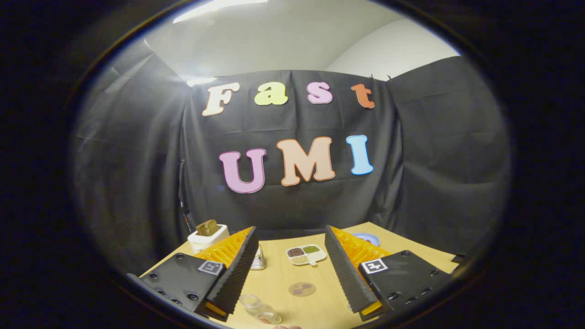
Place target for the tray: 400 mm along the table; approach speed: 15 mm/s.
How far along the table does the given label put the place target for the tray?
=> The label puts the place target 400 mm along the table.
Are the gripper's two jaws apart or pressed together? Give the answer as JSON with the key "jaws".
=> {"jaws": "apart"}
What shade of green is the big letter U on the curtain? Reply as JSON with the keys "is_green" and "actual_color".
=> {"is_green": false, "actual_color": "pinkish purple"}
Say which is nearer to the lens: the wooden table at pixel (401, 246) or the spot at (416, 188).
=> wooden table at pixel (401, 246)
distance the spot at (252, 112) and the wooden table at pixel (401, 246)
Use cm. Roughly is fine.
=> 120
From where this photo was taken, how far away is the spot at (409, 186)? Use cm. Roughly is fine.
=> 96
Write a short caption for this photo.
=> A gripper reaches over a wooden table in front of a black curtain with the words "Fast UMI" on it.
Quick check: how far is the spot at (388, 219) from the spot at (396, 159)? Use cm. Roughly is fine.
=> 57
